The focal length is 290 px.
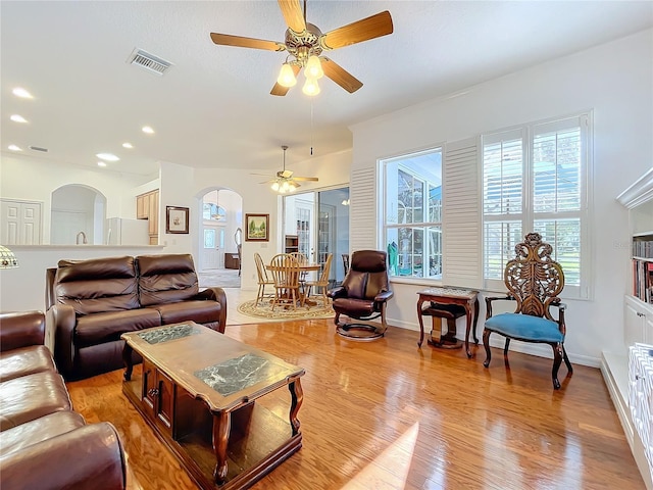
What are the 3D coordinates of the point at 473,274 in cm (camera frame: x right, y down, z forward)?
(171, 34, 341)

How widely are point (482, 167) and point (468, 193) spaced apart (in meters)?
0.31

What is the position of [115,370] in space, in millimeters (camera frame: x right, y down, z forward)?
(-1873, 1111, 2615)

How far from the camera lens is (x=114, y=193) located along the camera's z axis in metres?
7.53

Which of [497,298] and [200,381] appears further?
[497,298]

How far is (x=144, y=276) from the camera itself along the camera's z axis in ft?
11.0

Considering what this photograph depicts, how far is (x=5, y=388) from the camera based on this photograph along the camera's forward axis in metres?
1.38

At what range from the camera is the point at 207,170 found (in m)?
7.09

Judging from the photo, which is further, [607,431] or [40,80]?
[40,80]

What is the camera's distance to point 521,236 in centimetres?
315

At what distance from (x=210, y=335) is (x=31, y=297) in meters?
4.01

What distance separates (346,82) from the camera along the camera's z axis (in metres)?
2.50

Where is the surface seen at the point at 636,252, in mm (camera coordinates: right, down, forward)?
(2562, 63, 2434)

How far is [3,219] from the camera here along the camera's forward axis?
235 inches

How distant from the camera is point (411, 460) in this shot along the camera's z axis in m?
1.55

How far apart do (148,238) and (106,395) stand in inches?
226

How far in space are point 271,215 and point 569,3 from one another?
5926mm

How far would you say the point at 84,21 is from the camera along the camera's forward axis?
243cm

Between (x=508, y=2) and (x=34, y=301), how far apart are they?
655 cm

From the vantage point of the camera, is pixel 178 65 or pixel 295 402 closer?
pixel 295 402

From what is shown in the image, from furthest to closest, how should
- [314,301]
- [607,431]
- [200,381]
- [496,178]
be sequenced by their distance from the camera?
1. [314,301]
2. [496,178]
3. [607,431]
4. [200,381]

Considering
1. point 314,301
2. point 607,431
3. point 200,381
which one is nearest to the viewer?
point 200,381

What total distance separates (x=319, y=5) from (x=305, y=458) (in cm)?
307
